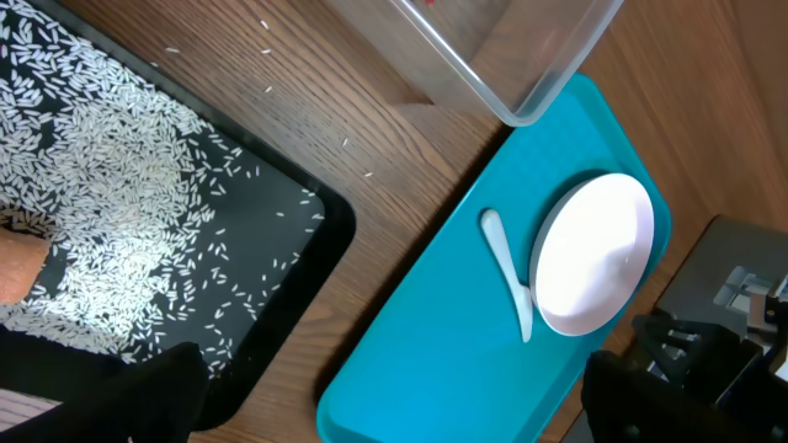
(1) fingertips to the black tray @ 58,371, full move in tool frame pls
Use cm. Use signs: + is right and up and forward.
Solution: -20.1, -11.2, +10.3
